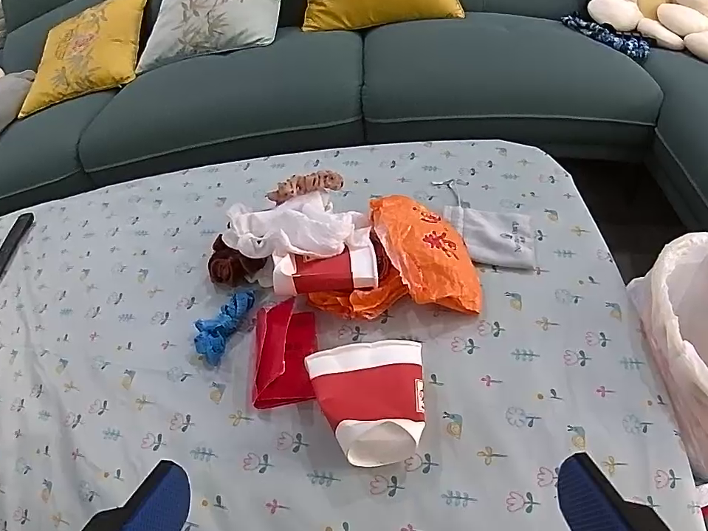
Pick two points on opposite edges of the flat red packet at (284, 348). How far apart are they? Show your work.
True size ~ 9.1 cm
Opposite edges: (282, 406), (287, 299)
Size in pixels = sqrt((287 - 282)**2 + (406 - 299)**2) = 107 px
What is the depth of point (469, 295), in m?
0.379
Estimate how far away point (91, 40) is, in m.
0.973
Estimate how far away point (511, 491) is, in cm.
29.6
